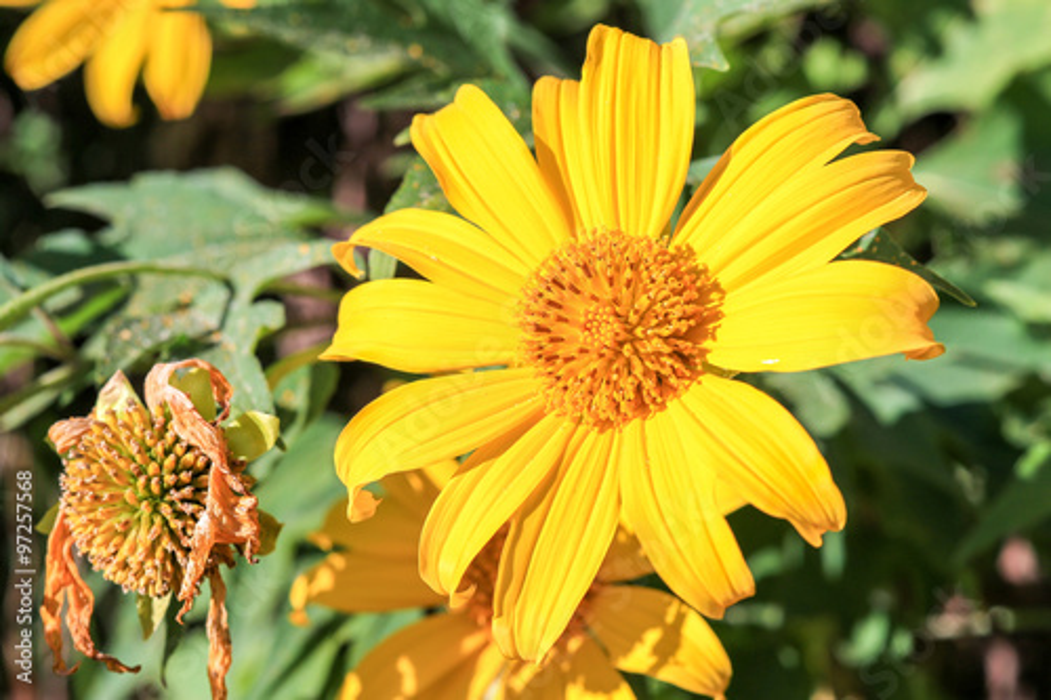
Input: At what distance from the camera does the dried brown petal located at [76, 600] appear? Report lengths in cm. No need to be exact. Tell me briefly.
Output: Its depth is about 28 cm.
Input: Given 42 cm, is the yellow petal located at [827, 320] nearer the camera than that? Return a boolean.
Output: true
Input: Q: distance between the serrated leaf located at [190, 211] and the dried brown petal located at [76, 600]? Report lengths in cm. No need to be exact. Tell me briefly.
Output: Somewhere around 12 cm.
